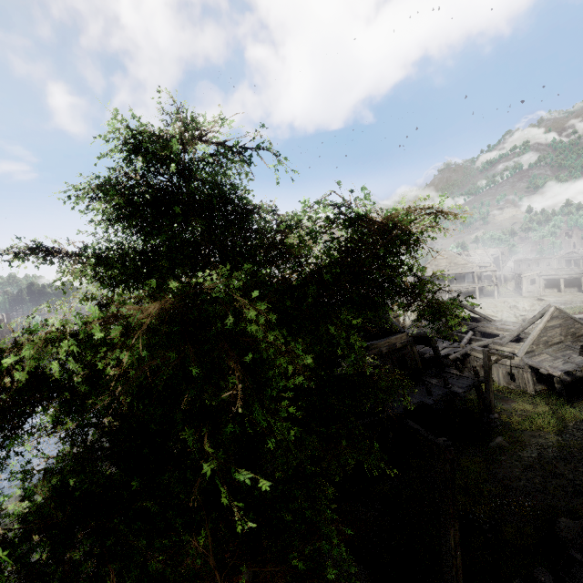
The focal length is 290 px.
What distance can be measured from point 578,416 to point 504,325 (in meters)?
16.5

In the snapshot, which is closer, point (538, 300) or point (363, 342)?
point (363, 342)

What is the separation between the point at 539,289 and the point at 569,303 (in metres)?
5.18

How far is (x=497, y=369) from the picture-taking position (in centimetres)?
2367

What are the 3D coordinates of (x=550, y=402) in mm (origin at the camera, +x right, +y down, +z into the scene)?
(16670, 7119, 18750)

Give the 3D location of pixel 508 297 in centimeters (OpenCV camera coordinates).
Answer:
(3414, 93, 4581)

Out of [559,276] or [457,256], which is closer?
[559,276]

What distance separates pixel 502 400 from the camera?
2045 centimetres

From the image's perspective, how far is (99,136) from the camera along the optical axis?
15.2 ft

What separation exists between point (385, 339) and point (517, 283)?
4627 cm

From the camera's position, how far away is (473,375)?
17797 mm

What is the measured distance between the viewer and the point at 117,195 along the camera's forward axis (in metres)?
4.41

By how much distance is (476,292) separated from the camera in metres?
47.1

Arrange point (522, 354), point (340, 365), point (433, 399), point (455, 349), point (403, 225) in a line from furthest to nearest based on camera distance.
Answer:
point (455, 349) → point (522, 354) → point (433, 399) → point (340, 365) → point (403, 225)

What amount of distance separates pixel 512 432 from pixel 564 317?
13.0 m

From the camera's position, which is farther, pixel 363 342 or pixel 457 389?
pixel 457 389

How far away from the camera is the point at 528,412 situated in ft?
59.8

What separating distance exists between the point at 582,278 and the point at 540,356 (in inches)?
1204

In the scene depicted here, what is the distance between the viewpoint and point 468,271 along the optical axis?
47.7 metres

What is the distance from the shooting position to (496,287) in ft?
150

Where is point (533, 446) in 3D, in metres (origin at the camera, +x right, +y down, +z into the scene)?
(11.78, 7.56, 14.20)

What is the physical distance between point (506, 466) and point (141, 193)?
17.3m

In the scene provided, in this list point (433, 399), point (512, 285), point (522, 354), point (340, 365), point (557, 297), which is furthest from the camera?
point (512, 285)
